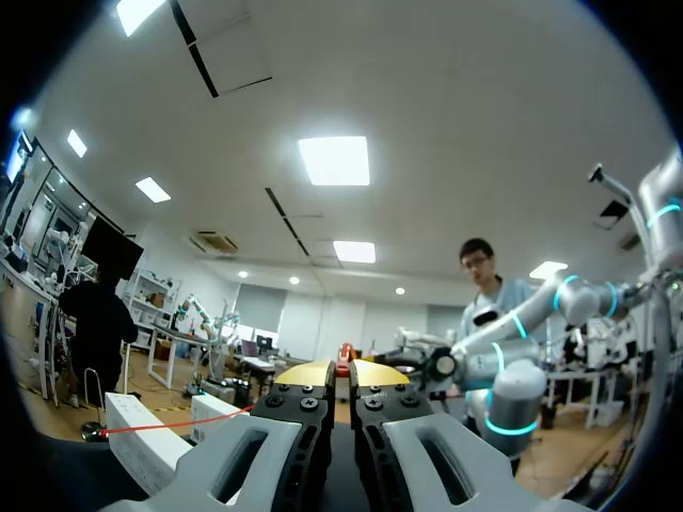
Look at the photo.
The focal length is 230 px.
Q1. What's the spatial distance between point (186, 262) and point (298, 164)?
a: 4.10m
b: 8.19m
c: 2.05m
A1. a

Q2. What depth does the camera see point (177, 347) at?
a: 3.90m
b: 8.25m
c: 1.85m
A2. a

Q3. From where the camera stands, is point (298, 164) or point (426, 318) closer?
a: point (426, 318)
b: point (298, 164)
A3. b

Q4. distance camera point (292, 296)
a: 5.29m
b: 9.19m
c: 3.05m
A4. a

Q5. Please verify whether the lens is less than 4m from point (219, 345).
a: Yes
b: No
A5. a

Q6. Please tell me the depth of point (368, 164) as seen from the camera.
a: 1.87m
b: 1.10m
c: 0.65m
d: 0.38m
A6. a

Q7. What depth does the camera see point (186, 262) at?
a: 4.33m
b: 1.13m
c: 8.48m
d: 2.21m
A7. a

